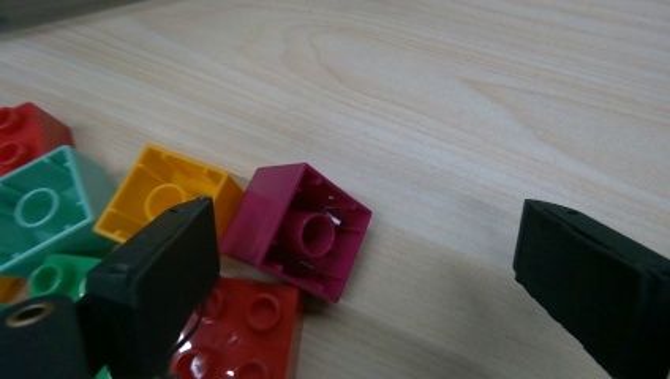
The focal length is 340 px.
**Question:** At which pixel can you see the dark pink block, and how far away, in inches? It may not be in the frame, in which case answer "missing".
**Answer:** 297,229, 3.9 inches

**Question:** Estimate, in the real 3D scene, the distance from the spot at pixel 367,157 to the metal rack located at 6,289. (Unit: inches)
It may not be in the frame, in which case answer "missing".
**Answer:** missing

**Question:** In this picture, how far from the camera is the yellow block located at 166,193, in inches? It may not be in the frame, in which case answer "missing".
**Answer:** about 4.3 inches

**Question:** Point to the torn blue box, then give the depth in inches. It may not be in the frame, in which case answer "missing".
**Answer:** missing

**Question:** Judge whether the spot at pixel 487,215 lies more than 2.5 inches away from the camera. True or false?
**Answer:** true

